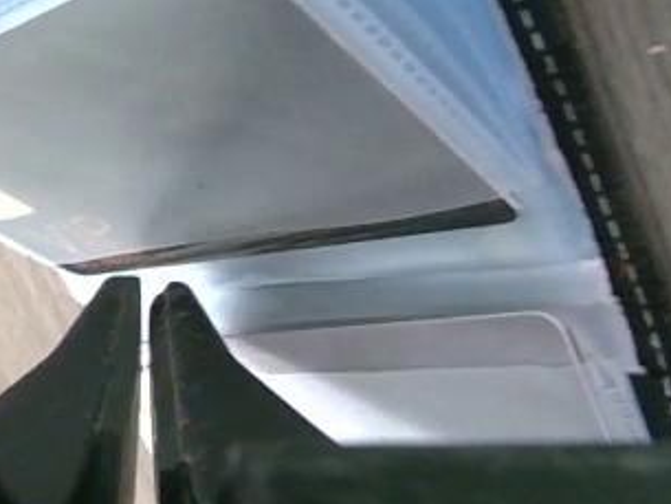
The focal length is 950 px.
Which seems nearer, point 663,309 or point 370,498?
point 370,498

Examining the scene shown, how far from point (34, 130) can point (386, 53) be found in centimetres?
4.8

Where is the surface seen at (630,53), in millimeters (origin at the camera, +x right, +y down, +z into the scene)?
(30, -21, 106)

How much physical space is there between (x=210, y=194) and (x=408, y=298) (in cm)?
3.0

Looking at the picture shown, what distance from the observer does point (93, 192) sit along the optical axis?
0.422 ft

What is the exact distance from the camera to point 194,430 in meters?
0.086

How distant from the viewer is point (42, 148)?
0.119 m

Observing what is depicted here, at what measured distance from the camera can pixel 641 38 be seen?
104 millimetres

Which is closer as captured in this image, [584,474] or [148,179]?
[584,474]

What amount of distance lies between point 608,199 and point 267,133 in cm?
3.9

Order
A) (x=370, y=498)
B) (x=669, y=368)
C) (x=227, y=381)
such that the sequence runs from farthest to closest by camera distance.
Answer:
(x=669, y=368), (x=227, y=381), (x=370, y=498)

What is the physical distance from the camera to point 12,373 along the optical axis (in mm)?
212

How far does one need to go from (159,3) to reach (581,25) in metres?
0.046

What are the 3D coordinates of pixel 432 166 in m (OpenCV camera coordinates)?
(0.010, -0.010, 0.109)

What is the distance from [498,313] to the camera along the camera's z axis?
4.77 inches

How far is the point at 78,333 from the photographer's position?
0.115 meters

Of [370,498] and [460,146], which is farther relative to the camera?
[460,146]

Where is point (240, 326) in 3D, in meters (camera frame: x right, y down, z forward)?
(-0.015, 0.011, 0.148)

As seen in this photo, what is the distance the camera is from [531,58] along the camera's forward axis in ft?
0.348

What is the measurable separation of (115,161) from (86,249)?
3.1cm

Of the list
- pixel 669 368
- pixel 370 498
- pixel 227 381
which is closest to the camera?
pixel 370 498

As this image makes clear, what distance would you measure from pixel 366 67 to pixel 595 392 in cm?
5.0

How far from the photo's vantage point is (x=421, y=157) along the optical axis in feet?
0.356
